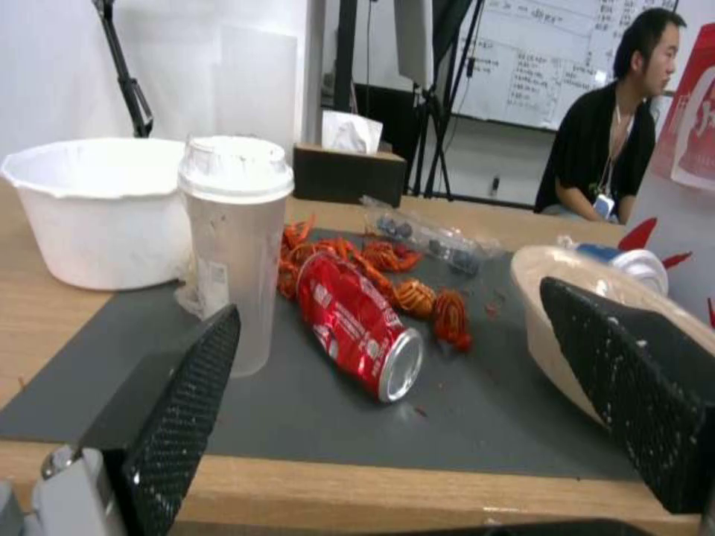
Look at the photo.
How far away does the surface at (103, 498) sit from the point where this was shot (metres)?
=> 0.064
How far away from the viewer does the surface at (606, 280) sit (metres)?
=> 0.402
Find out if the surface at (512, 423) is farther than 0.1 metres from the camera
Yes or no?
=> Yes
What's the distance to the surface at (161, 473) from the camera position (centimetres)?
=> 7.6
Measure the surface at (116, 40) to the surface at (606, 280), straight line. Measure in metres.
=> 0.830
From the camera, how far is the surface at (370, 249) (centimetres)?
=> 51.7
